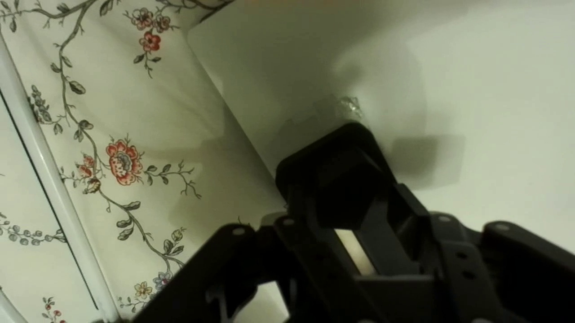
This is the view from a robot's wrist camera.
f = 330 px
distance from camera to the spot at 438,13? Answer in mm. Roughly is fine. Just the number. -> 181
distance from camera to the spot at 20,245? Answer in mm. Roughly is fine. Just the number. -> 220
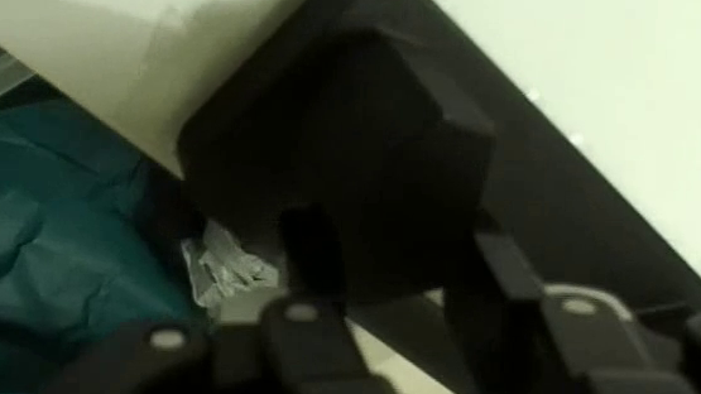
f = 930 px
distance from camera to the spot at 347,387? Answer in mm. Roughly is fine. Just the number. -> 105
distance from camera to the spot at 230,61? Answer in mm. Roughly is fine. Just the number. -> 190
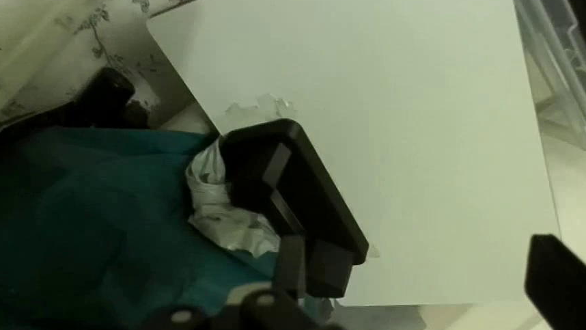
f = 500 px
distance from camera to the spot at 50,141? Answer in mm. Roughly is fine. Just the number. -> 355
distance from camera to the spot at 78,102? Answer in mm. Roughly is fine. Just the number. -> 466
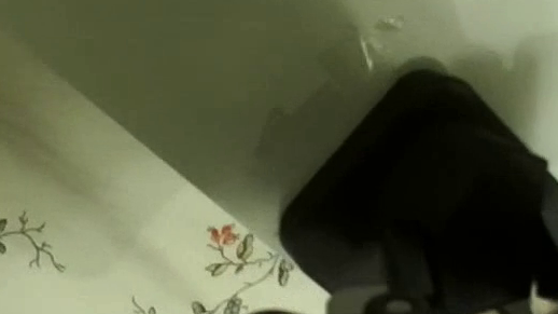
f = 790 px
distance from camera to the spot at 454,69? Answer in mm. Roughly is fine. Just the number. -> 205
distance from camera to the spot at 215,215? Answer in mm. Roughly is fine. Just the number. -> 295
